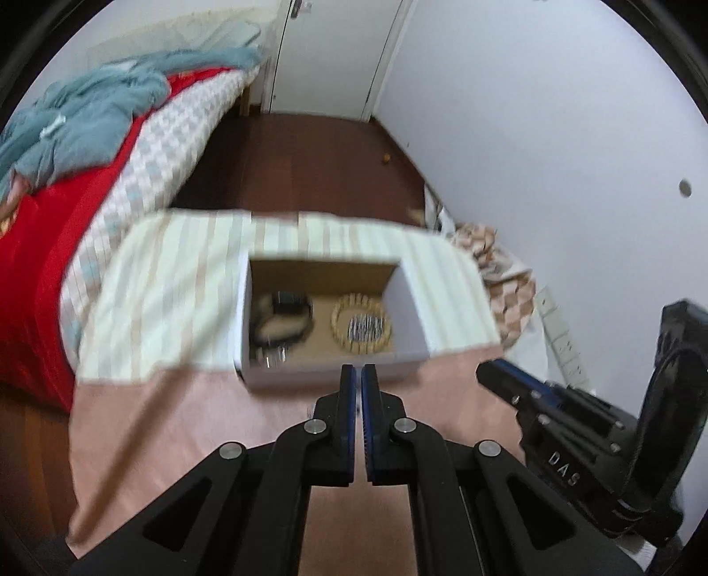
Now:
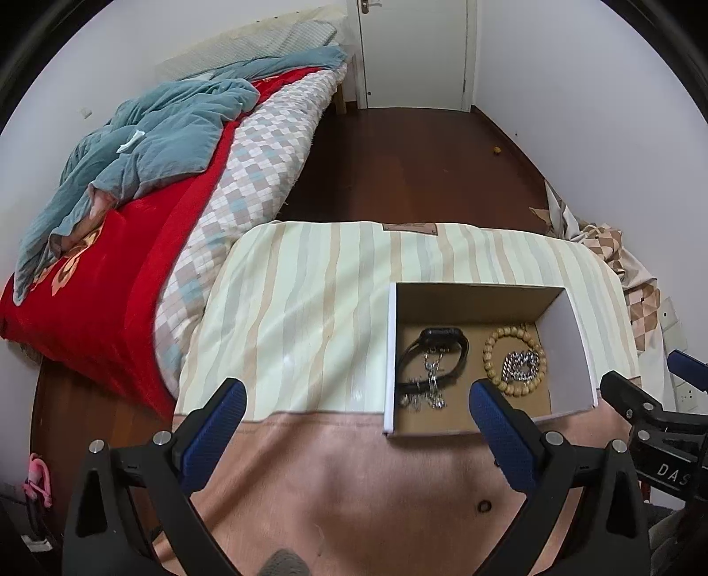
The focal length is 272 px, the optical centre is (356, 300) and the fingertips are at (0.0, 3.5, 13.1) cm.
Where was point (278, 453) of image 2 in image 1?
[160, 405]
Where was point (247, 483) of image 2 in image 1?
[137, 435]
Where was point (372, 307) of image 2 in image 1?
[235, 281]
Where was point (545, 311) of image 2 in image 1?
[387, 284]
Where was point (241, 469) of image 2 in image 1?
[131, 421]
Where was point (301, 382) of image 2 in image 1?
[175, 343]
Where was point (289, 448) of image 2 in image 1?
[168, 400]
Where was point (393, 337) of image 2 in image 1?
[248, 302]
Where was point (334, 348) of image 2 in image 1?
[202, 314]
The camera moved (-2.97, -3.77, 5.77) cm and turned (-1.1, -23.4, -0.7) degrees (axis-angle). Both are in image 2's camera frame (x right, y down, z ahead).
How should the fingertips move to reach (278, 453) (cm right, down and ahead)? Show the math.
Same point in image 1: (160, 405)
Lens distortion: significant, but it mostly cancels in the depth
With the camera's turn undone = (160, 405) rotated by (1.1, 23.4, 0.7) degrees = (296, 380)
Disparity in y = 380 - 453 = -73 px
Pixels from centre = 380 - 300 = 80 px
Depth = (focal length * move down - pixels from centre * move ahead) / disparity = (272 * (-3.77) - 80 * 5.77) / (-73) = (-1025.44 - 461.6) / (-73) = -1487.04 / (-73) = 20.4 cm
Right of the camera: about -6.8 cm
Down from the camera: about 13.4 cm
Offset = (right, down, depth) - fingertips = (-6.8, 13.4, 20.4) - (0.0, 3.5, 13.1) = (-6.8, 9.9, 7.3) cm
Is that point where the fingertips would close? no
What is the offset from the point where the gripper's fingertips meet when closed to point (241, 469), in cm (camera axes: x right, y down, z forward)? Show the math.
Same point in image 1: (131, 421)
Lens distortion: significant, but it mostly cancels in the depth
With the camera's turn undone = (131, 421) rotated by (1.1, 23.4, 0.7) degrees = (277, 390)
Disparity in y = 390 - 469 = -79 px
Pixels from centre = 390 - 300 = 90 px
Depth = (focal length * move down - pixels from centre * move ahead) / disparity = (272 * (-3.77) - 90 * 5.77) / (-79) = (-1025.44 - 519.3) / (-79) = -1544.74 / (-79) = 19.6 cm
Right of the camera: about -10.4 cm
Down from the camera: about 15.4 cm
Offset = (right, down, depth) - fingertips = (-10.4, 15.4, 19.6) - (0.0, 3.5, 13.1) = (-10.4, 11.9, 6.5) cm
Is that point where the fingertips would close? no
